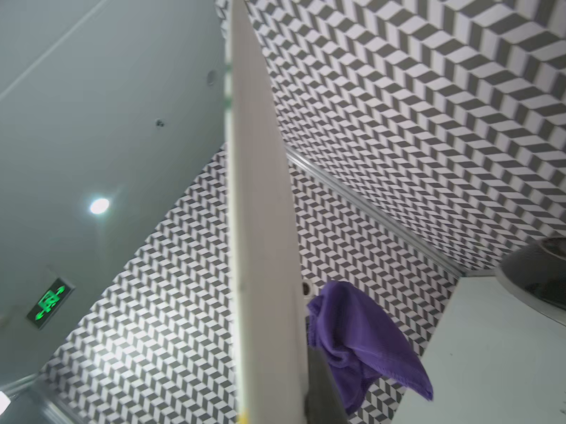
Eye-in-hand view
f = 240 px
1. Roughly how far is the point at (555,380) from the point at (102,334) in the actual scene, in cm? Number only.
105.2
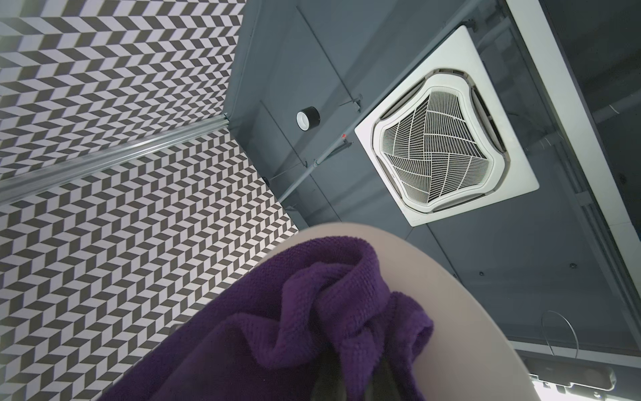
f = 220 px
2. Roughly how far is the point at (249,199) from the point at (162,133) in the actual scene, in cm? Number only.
29.0
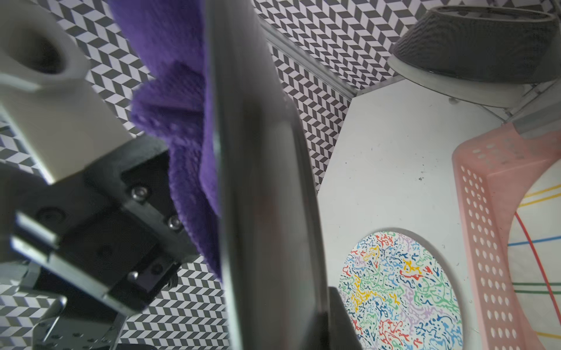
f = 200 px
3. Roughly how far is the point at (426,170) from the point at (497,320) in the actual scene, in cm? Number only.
23.4
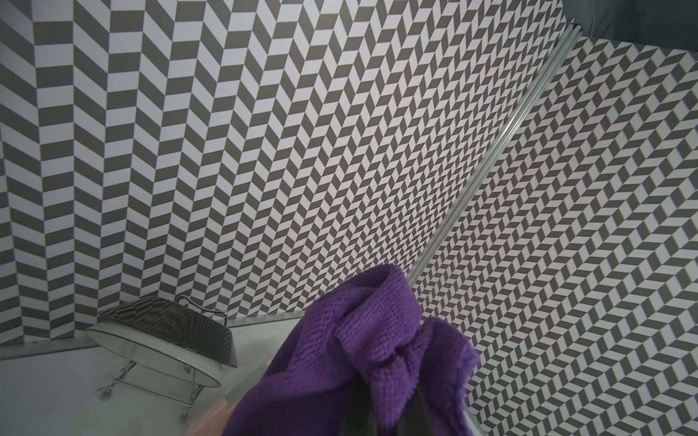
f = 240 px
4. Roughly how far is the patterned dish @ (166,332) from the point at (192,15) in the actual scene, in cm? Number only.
37.2
